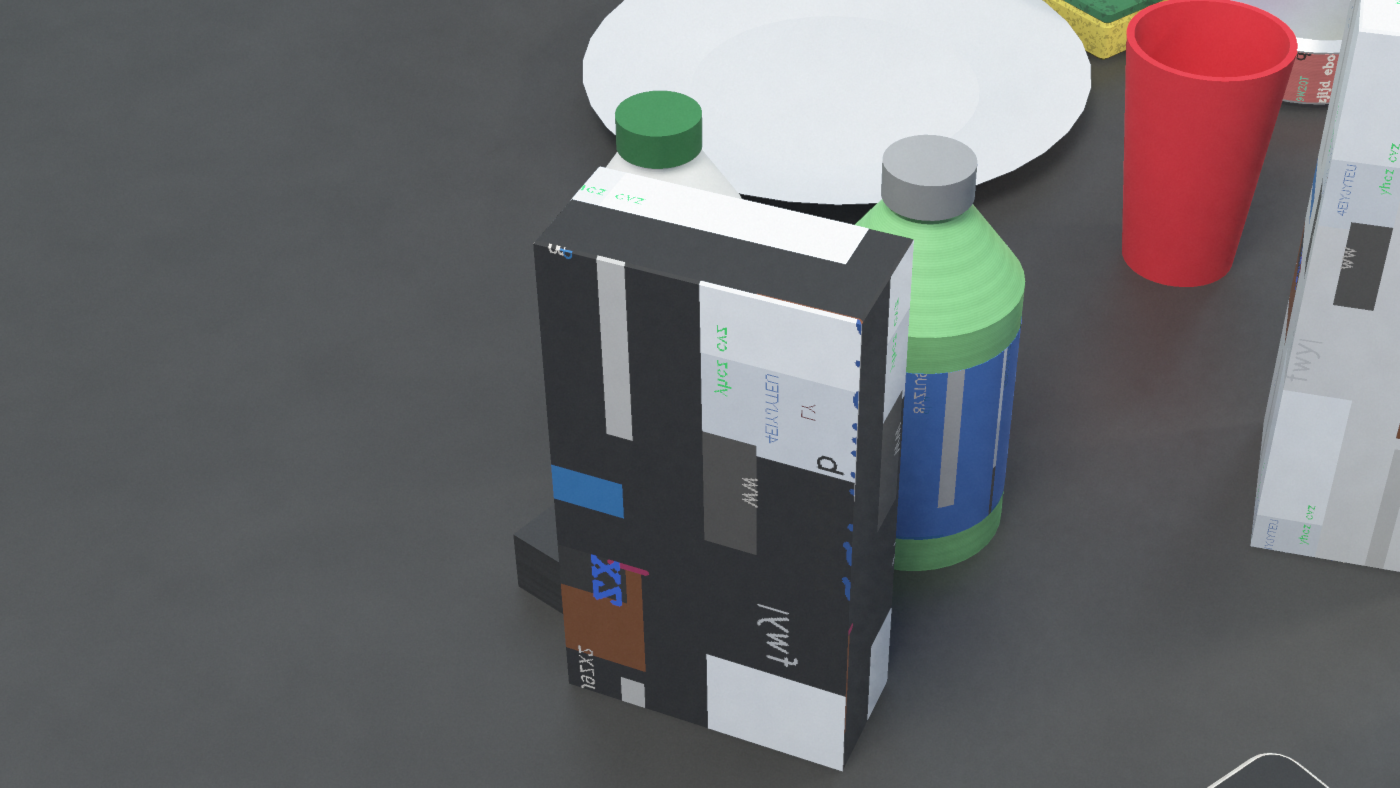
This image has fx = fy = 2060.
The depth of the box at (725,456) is 59 cm.
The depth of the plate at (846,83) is 97 cm.
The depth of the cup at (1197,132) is 79 cm.
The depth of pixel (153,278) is 86 cm.
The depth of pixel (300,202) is 91 cm.
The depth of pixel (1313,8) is 96 cm.
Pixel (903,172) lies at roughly 65 cm from the camera.
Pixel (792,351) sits 55 cm from the camera.
